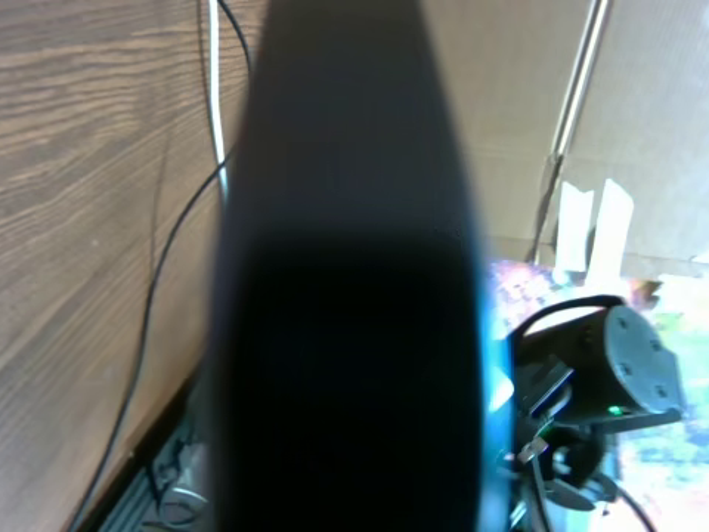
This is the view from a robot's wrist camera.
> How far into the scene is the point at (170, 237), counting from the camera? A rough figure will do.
The depth is 0.46 metres.
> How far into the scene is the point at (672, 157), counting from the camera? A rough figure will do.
The camera is 0.82 metres from the point at (672, 157).
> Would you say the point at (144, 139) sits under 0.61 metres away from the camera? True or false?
true
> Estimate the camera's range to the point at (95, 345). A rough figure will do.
0.38 metres or so.
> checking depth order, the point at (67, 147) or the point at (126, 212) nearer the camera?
That would be the point at (67, 147).
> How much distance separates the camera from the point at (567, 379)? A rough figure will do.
I'd say 0.26 metres.
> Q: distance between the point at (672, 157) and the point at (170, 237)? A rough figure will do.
My estimate is 0.80 metres.
